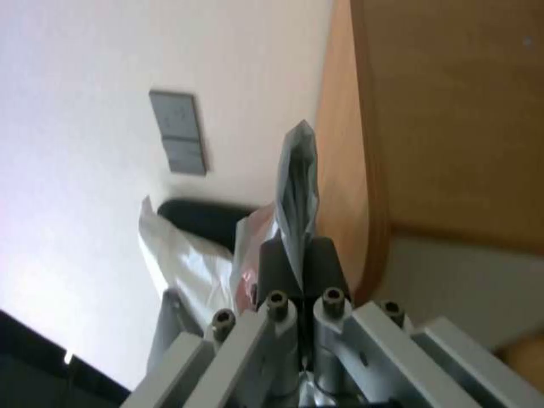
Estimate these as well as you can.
Would point (311, 308) be farther from the viewpoint than point (515, 75)?
A. Yes
B. No
B
Tell me how far into the scene point (349, 161) sits, measured from the camera.
A. 0.127 meters
B. 0.225 meters
B
which is deeper point (33, 82) or point (89, 355)
A. point (89, 355)
B. point (33, 82)
A
